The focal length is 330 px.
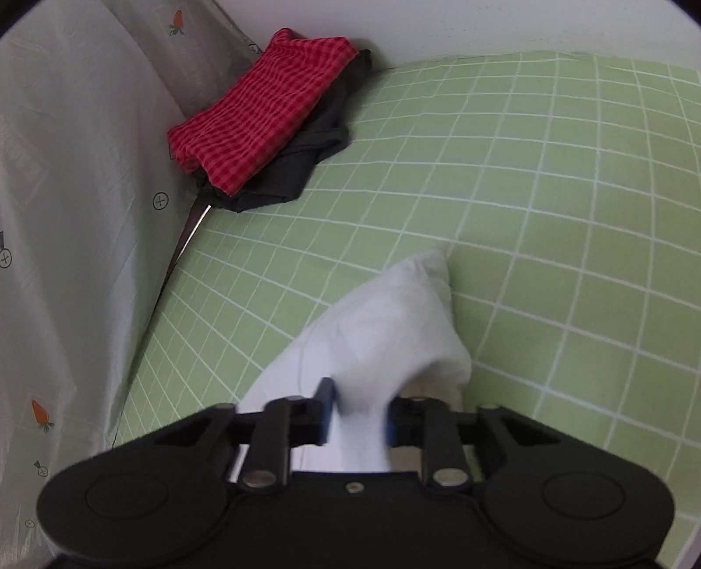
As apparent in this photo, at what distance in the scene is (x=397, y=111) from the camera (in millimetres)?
330

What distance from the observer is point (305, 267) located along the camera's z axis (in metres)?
0.30

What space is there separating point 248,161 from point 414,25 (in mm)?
276

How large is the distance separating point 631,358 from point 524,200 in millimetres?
131

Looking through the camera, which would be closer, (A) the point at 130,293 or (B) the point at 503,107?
(B) the point at 503,107

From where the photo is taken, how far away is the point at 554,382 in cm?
15.2

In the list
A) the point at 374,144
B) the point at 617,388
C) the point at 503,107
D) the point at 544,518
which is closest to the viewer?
the point at 544,518

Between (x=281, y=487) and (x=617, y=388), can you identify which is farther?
(x=617, y=388)

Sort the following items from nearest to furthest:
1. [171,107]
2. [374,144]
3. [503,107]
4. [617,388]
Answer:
[617,388] < [503,107] < [374,144] < [171,107]

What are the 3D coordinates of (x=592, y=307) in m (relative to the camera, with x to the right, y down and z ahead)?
(0.137, 0.004, 0.154)

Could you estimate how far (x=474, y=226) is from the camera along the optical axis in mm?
219

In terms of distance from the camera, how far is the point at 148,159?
383mm

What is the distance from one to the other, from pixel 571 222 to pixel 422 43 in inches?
12.71

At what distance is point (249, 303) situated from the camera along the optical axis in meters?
0.33

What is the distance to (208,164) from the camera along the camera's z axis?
0.35 metres

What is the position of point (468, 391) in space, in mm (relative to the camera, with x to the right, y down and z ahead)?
(65, 53, 178)

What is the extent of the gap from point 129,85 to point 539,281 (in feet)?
1.80

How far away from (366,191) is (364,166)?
0.04m

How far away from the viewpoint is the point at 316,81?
334 millimetres

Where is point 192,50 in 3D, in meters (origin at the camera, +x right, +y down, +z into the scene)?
(-0.267, -0.406, 0.357)

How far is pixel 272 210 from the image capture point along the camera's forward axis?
38.0 cm

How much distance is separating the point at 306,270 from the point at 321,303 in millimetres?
44
